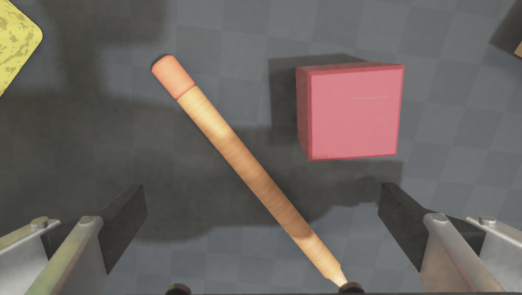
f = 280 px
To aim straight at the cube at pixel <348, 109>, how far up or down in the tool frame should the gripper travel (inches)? Up 1.7 inches
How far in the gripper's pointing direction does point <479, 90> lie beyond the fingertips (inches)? Around 0.4 inches
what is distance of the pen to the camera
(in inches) Around 4.6 inches
